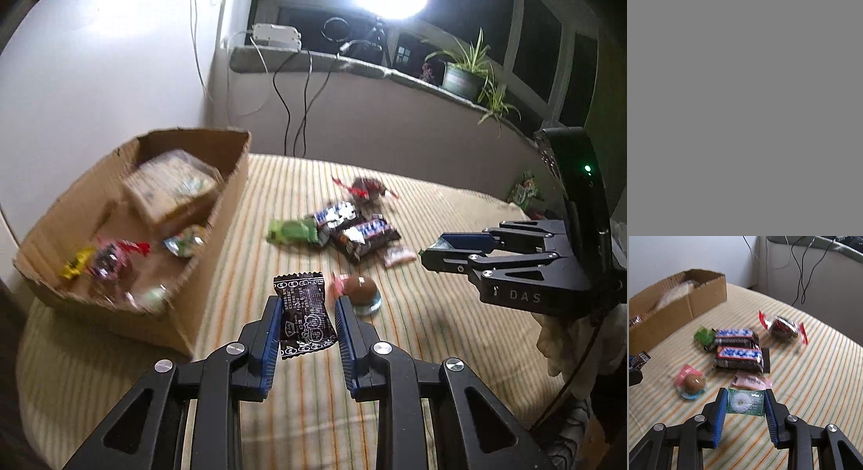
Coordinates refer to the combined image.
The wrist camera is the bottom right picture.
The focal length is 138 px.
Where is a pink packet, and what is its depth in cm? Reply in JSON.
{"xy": [752, 383], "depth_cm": 17.0}
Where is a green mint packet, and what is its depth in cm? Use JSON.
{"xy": [745, 403], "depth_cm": 11.3}
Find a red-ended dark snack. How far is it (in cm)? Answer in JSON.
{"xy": [784, 327], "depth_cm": 19.9}
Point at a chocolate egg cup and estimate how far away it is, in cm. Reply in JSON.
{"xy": [694, 385], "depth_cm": 15.7}
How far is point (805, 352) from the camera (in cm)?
20.4
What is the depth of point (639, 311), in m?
0.270
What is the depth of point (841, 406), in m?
0.147
